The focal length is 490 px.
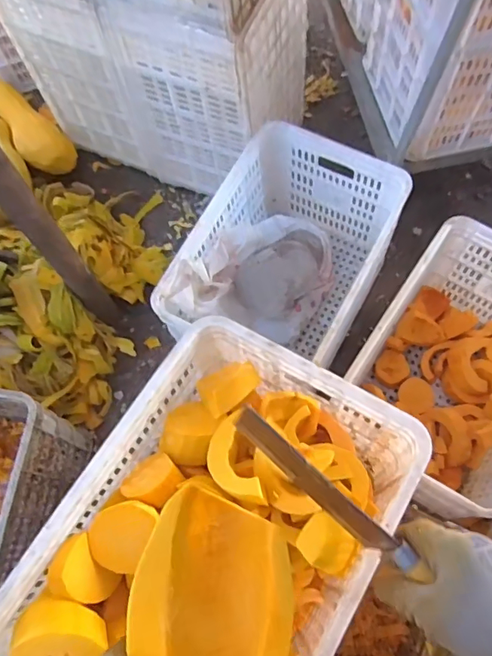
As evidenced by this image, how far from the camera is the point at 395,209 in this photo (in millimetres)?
1121

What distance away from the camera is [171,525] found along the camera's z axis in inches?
16.55

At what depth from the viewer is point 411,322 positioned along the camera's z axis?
1.21 m

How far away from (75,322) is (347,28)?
1.09m

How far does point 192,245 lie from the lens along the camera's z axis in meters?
1.09

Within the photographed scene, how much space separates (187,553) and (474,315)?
102.3 centimetres

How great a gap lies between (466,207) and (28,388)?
1262mm

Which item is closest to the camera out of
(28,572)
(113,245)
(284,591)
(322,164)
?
(284,591)

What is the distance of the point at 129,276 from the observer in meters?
1.34

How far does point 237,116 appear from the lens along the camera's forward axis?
1.16 metres

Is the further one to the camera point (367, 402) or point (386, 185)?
point (386, 185)

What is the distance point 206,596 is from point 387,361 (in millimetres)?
867

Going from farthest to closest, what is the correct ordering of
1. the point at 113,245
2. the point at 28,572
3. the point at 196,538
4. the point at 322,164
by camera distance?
the point at 113,245, the point at 322,164, the point at 28,572, the point at 196,538

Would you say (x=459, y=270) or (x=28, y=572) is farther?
(x=459, y=270)

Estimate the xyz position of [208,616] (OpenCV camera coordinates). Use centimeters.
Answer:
(-3.5, 26.8, 42.2)

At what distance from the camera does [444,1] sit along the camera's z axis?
2.976 ft

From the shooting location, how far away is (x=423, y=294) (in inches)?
48.96

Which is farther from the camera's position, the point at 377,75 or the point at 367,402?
the point at 377,75

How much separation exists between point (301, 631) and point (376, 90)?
4.061 ft

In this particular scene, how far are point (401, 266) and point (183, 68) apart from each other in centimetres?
71.0

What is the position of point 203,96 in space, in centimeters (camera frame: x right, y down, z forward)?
(-8.8, -48.4, 115.0)

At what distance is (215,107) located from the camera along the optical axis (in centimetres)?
116.6

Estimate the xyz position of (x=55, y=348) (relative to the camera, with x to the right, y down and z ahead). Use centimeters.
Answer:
(-44.6, 5.7, 118.8)
